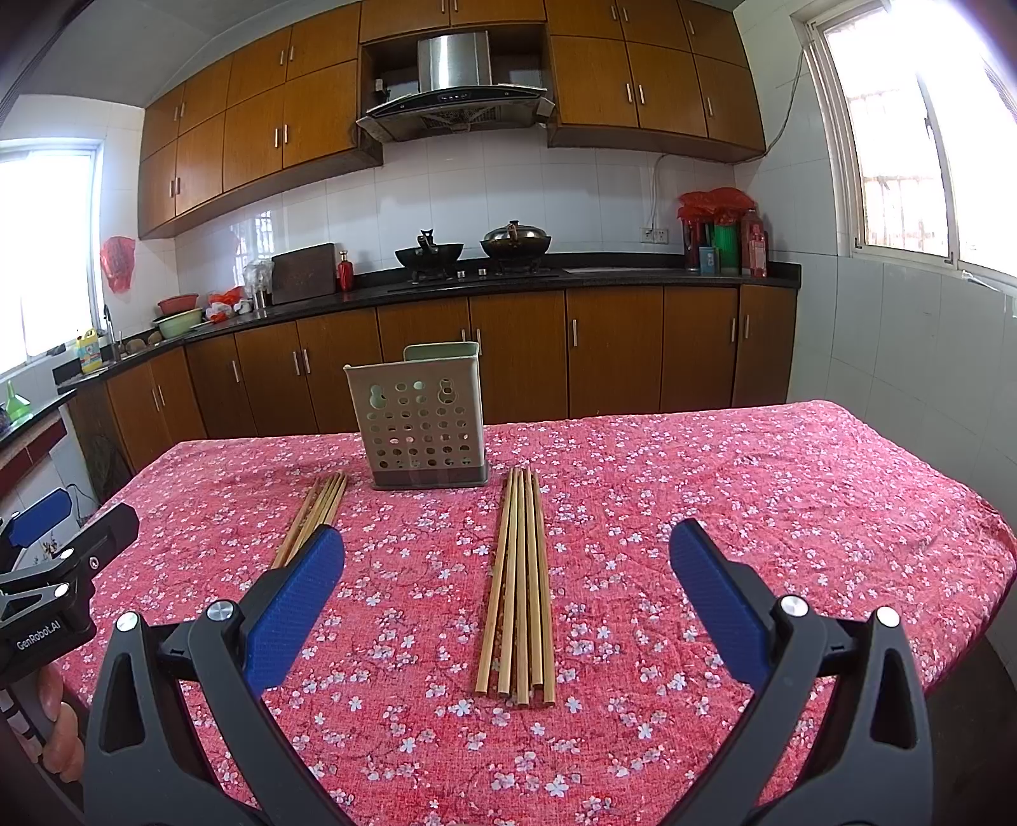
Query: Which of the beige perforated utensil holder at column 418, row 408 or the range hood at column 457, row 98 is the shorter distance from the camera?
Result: the beige perforated utensil holder
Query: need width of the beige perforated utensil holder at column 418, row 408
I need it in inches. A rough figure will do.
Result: 5 inches
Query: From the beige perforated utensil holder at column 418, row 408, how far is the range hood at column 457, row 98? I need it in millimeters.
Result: 1618 millimeters
